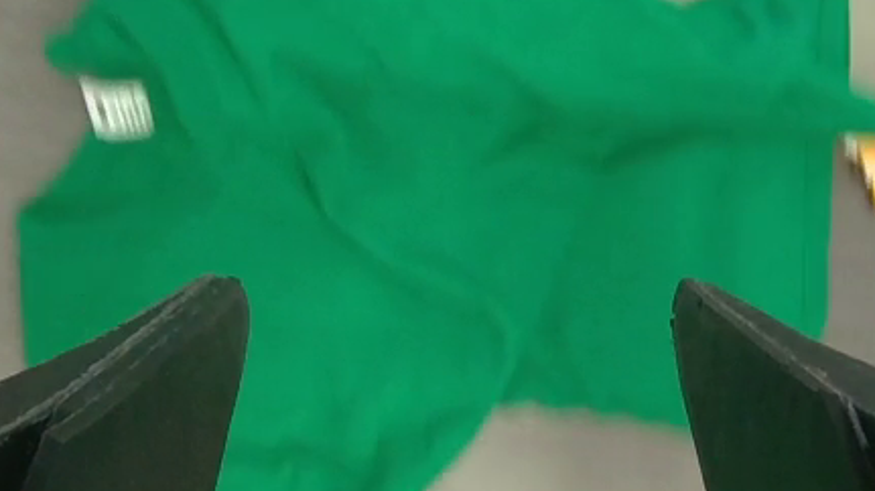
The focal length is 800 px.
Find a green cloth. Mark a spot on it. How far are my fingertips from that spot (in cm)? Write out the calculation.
Where the fingertips would meet: pixel (459, 299), depth ≈ 14.9 cm
Green cloth: pixel (459, 151), depth ≈ 45.9 cm
Forward = object depth - fingertip depth = 45.9 - 14.9 = 31.0 cm
Right of the fingertips ≈ -0.7 cm
Down from the fingertips ≈ -4.7 cm
Straight-line distance = sqrt(forward^2 + right^2 + down^2) = sqrt(31.0^2 + (-0.7)^2 + (-4.7)^2) = 31.4 cm
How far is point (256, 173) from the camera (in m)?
0.405
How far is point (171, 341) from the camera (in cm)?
11.2
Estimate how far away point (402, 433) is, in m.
0.423
